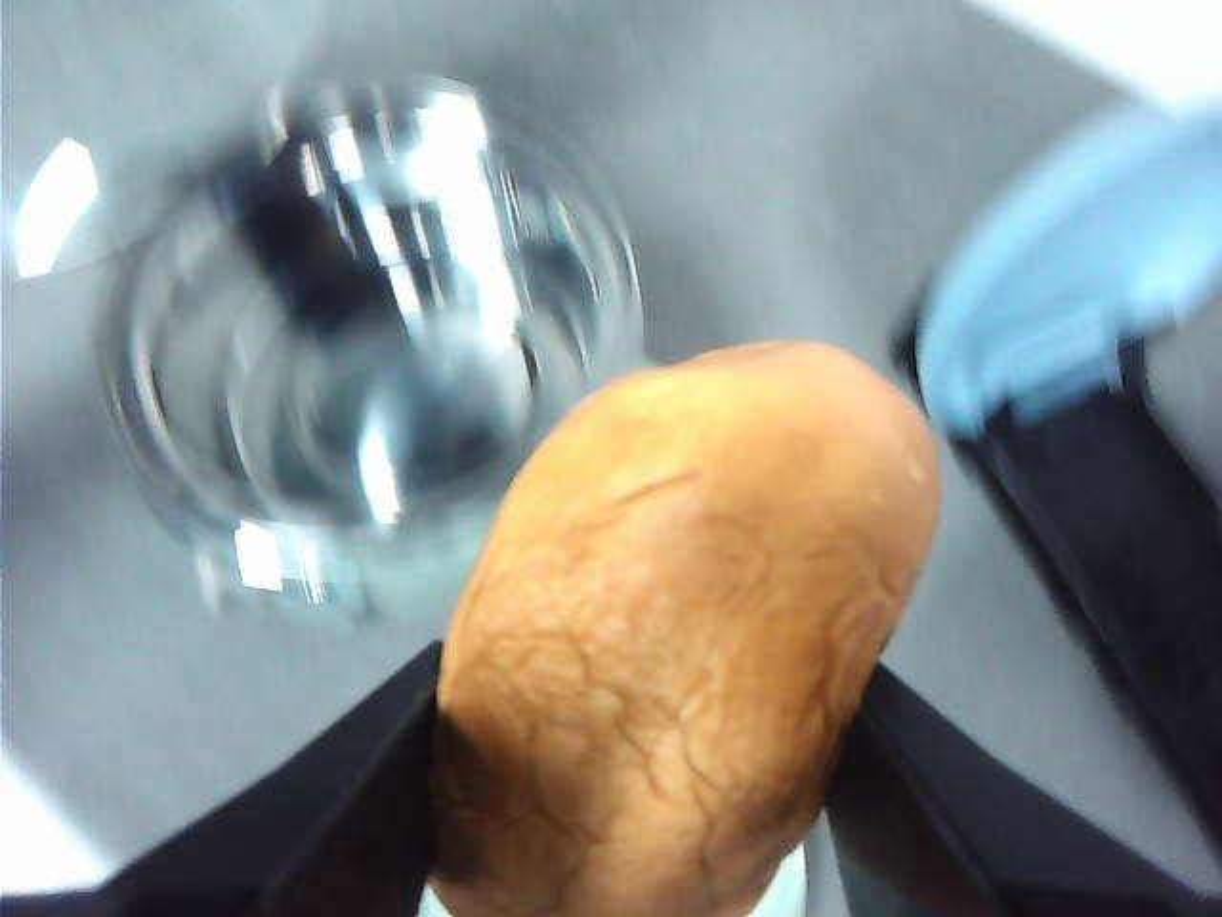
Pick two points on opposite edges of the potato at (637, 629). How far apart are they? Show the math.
True size ≈ 4.2 cm
Edge pixels: (477, 561), (850, 719)
Size in pixels = √((850 − 477)² + (719 − 561)²) = 405 px
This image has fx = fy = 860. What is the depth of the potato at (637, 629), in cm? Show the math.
Distance = focal length × true size ÷ size in pixels = 860 × 4.2 ÷ 405 = 8.9 cm
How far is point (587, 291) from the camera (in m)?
0.41
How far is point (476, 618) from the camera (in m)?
0.09
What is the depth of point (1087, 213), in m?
0.42
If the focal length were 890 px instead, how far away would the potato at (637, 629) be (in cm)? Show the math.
Distance = focal length × true size ÷ size in pixels = 890 × 4.2 ÷ 405 = 9.2 cm
